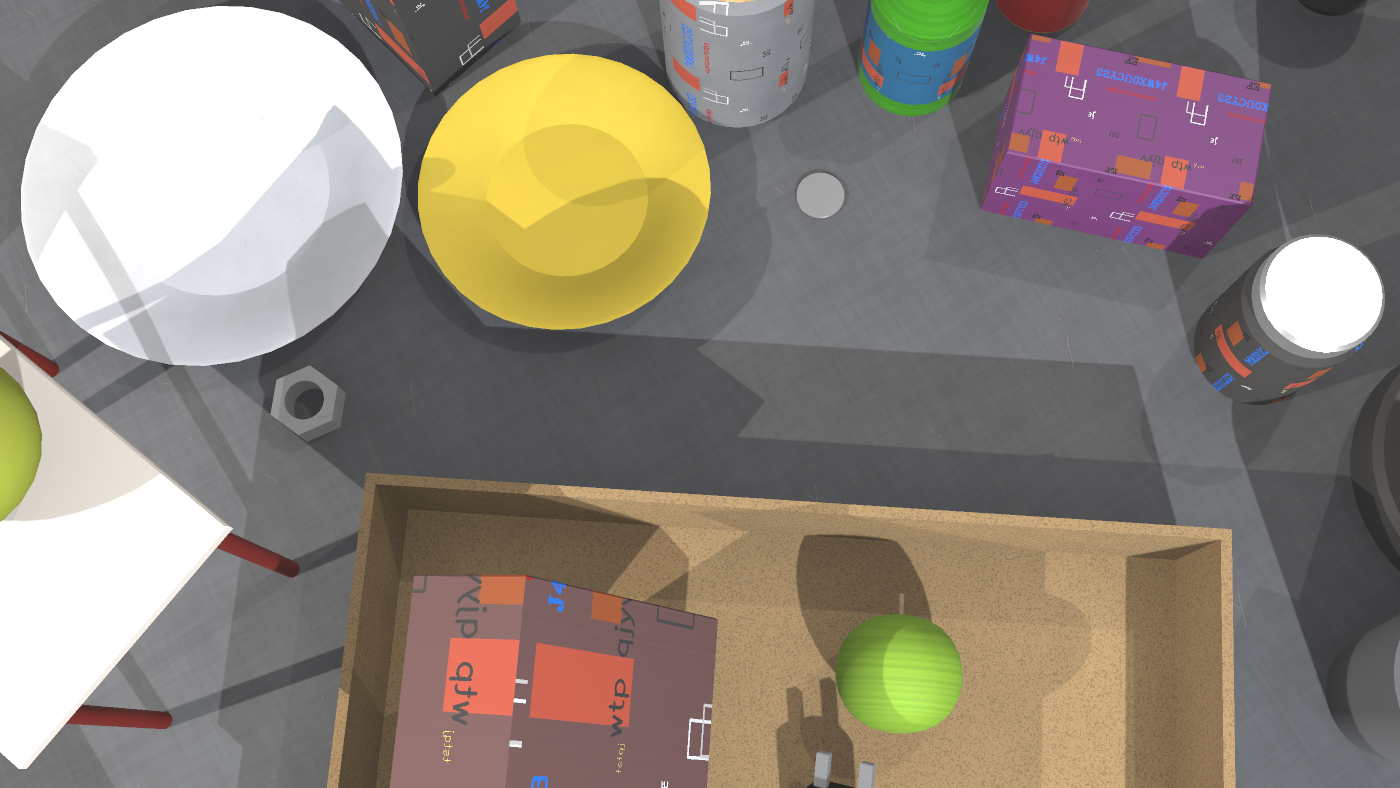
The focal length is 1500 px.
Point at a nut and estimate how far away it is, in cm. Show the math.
Pixel: (291, 393)
Edges: (276, 380), (339, 426)
Span in the image = sqrt((339 - 276)^2 + (426 - 380)^2) = 78 px
True span: about 4.1 cm
Distance from the camera = focal length * true span / span in the image = 1500 * 4.1 / 78 = 78.8 cm
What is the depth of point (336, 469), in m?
0.78
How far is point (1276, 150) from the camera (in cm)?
80.6
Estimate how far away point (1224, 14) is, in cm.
82.6
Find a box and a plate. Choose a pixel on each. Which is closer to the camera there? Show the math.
Box: at (1126, 146), depth: about 72.5 cm
Plate: at (211, 185), depth: about 81.2 cm
Comparison: 72.5 < 81.2
Closer: box
